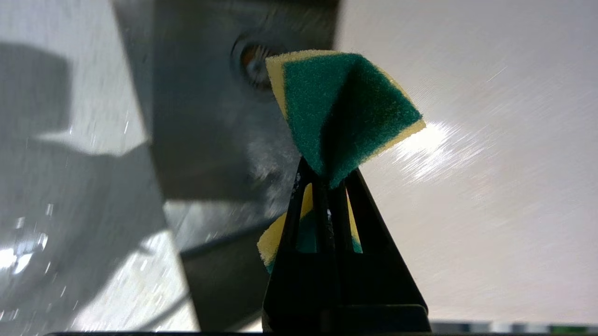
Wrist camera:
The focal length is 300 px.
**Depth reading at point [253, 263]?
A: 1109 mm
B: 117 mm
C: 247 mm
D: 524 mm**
C

